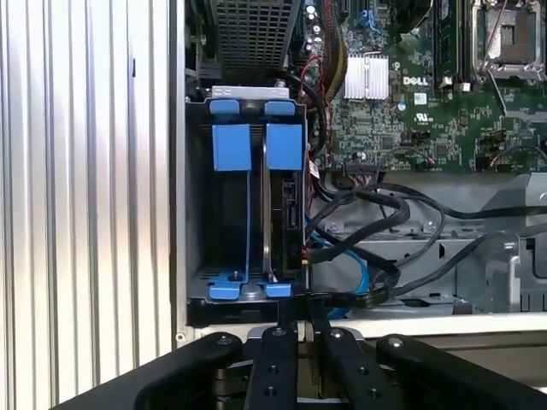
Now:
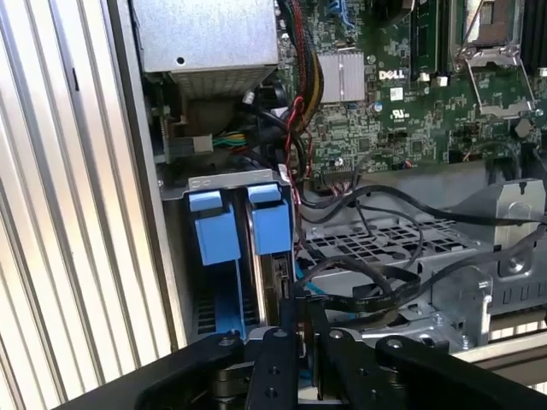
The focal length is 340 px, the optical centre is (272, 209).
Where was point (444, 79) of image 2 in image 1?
[467, 84]
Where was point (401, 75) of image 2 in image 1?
[425, 82]
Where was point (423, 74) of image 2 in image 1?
[445, 78]
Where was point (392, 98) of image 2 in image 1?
[416, 102]
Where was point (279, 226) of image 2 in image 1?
[291, 144]
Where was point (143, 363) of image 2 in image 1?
[142, 345]
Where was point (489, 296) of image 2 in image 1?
[516, 258]
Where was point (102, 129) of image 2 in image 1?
[147, 105]
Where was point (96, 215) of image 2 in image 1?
[126, 182]
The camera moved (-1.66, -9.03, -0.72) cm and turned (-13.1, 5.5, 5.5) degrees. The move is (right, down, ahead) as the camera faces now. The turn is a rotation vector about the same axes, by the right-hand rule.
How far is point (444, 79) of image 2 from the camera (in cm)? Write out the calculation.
Match in image 1: (467, 84)
Lens distortion: small
Without the rotation = (467, 84) rotated by (13.1, -5.5, -5.5) degrees = (429, -24)
Shift in y = -24 - 79 = -103 px
Pixels from centre = -24 - 209 = -233 px
Depth = (focal length * move down - pixels from centre * move ahead) / shift = (340 * (-9.03) - (-233) * (-0.72)) / (-103) = (-3070.2 - 167.76) / (-103) = -3237.96 / (-103) = 31.4 cm
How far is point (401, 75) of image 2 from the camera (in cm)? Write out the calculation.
Match in image 1: (425, 82)
Lens distortion: small
Without the rotation = (425, 82) rotated by (13.1, -5.5, -5.5) degrees = (386, -24)
Shift in y = -24 - 75 = -99 px
Pixels from centre = -24 - 209 = -233 px
Depth = (focal length * move down - pixels from centre * move ahead) / shift = (340 * (-9.03) - (-233) * (-0.72)) / (-99) = (-3070.2 - 167.76) / (-99) = -3237.96 / (-99) = 32.7 cm
